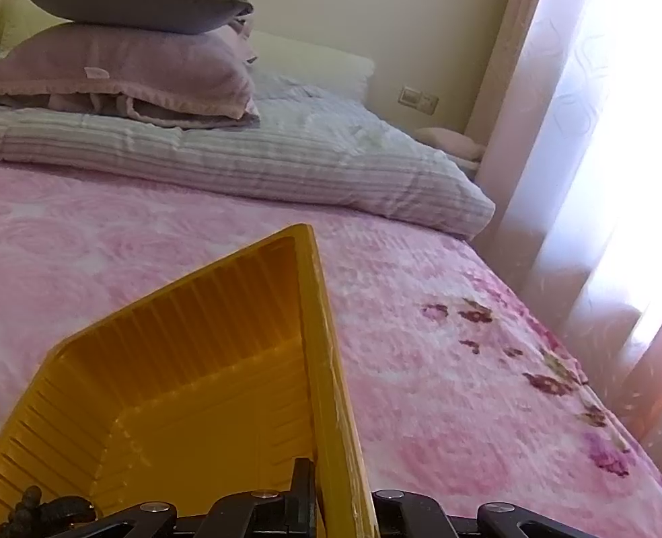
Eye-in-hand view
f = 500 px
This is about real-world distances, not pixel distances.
straight-line distance the point at column 459, row 5 to the point at column 397, row 120:
621 millimetres
depth reading for the point at column 92, row 352:
323 millimetres
closest to lens, the point at column 23, row 403 or the yellow tray at column 217, row 370:
The point at column 23, row 403
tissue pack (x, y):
Tissue pack not visible
pink blanket visible:
Yep
